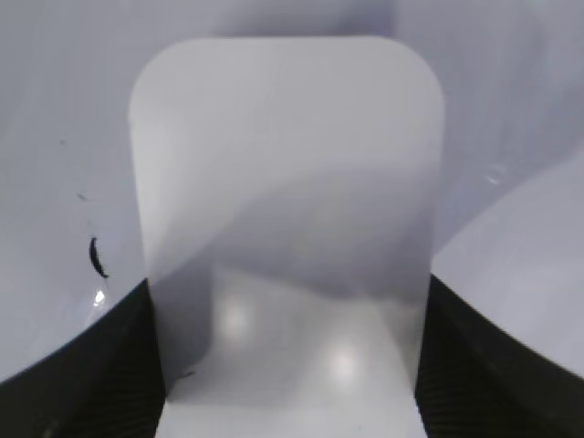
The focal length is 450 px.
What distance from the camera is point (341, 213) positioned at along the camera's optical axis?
95mm

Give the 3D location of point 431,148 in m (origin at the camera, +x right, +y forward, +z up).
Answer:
(0.028, 0.092, 0.011)

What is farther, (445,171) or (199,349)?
(445,171)

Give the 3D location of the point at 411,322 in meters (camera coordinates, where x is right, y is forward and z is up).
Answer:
(0.026, 0.102, -0.027)

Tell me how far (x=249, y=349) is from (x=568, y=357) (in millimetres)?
145

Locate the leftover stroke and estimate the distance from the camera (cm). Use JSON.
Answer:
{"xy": [96, 258], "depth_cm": 14.0}

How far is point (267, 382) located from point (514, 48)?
110 millimetres

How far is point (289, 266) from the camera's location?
98 mm

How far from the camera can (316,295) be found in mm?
100

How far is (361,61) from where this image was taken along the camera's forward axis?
0.088 m

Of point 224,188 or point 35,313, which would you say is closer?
point 224,188

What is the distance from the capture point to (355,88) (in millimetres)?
89

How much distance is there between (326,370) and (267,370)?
1.4cm

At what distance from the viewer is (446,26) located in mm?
121

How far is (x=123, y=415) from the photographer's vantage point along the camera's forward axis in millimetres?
81

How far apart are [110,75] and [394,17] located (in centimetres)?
7.6

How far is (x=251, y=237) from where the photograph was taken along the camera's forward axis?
0.096 metres

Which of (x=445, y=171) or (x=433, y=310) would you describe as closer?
(x=433, y=310)
